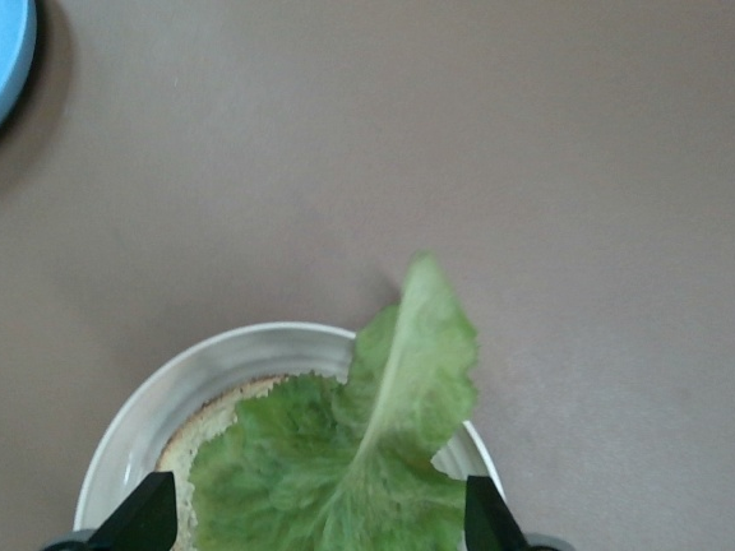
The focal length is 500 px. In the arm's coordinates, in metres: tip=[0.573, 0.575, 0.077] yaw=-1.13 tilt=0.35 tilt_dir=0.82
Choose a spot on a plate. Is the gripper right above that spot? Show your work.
Plate: at (222, 362)
Where the gripper would land: (339, 477)
Error right in the image ≈ -0.062 m
Error up in the image ≈ 0.049 m
Image right, in the arm's axes = (cos(yaw), sin(yaw)) = (cos(-1.13), sin(-1.13)) = (0.427, -0.904)
Image up, in the arm's axes = (-sin(yaw), cos(yaw)) = (0.904, 0.427)
Move = error right × image right + error up × image up = -0.062 × (0.427, -0.904) + 0.049 × (0.904, 0.427) = (0.018, 0.077) m
New position = tip + move = (0.573, 0.575) + (0.018, 0.077) = (0.591, 0.652) m
Length of the move = √(0.018² + 0.077²) = 0.079 m
Lined up (within 0.02 m)? 0.079 ≥ 0.02, so no
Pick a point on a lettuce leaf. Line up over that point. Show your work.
Lettuce leaf: at (324, 506)
Where the gripper would land: (339, 477)
Error right in the image ≈ -0.006 m
Error up in the image ≈ -0.011 m
Image right, in the arm's axes = (cos(yaw), sin(yaw)) = (cos(-1.13), sin(-1.13)) = (0.427, -0.904)
Image up, in the arm's axes = (-sin(yaw), cos(yaw)) = (0.904, 0.427)
Move = error right × image right + error up × image up = -0.006 × (0.427, -0.904) + (-0.011) × (0.904, 0.427) = (-0.013, 0.001) m
New position = tip + move = (0.573, 0.575) + (-0.013, 0.001) = (0.560, 0.576) m
Length of the move = √((-0.013)² + 0.001²) = 0.013 m
Lined up to begin with (within 0.02 m)? 0.013 < 0.02, so yes
